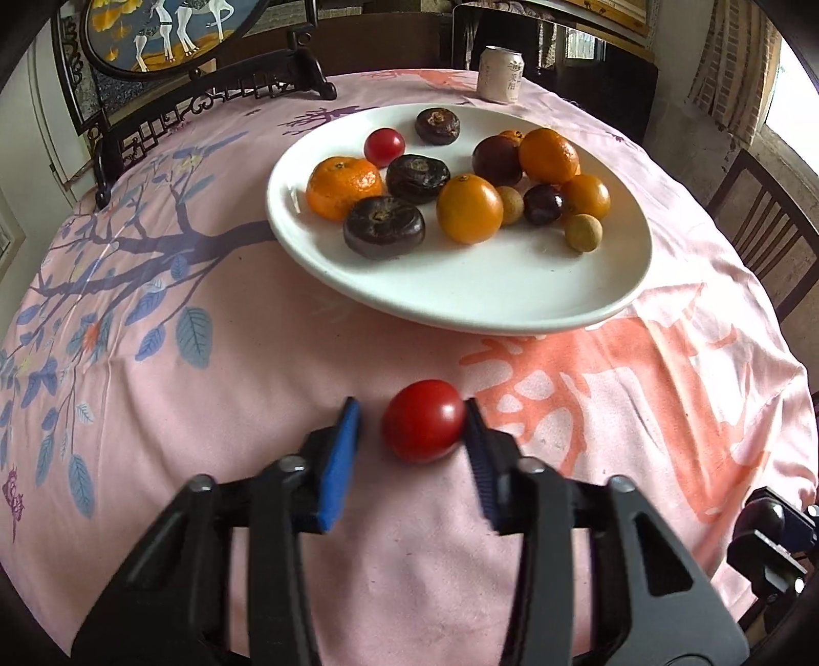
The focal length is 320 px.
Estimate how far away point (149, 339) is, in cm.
13.9
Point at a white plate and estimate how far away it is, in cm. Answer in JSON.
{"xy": [518, 283], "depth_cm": 15.9}
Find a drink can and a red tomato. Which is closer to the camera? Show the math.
Drink can: pixel (501, 65), depth ≈ 31.6 cm
Red tomato: pixel (422, 421), depth ≈ 10.3 cm
Depths: 10.3 < 31.6
Closer to the camera: red tomato
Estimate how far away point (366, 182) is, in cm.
16.2
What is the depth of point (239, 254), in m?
0.175
